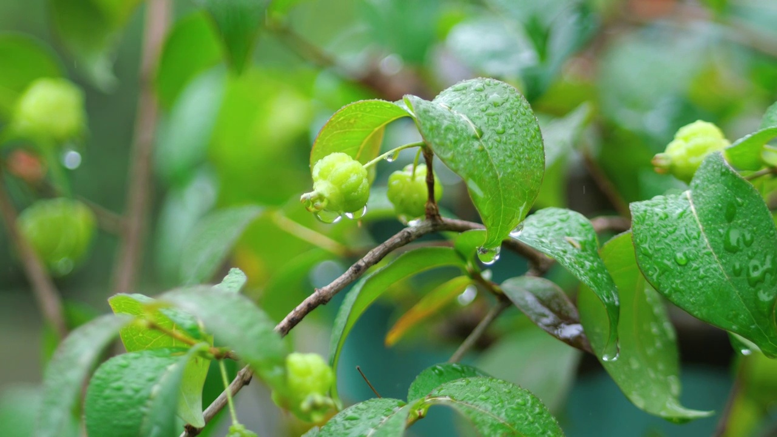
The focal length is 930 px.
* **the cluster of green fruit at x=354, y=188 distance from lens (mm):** 171
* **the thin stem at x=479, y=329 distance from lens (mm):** 201
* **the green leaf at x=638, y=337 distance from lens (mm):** 196
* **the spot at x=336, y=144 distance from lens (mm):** 182
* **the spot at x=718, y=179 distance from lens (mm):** 171
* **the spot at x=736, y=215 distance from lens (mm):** 168
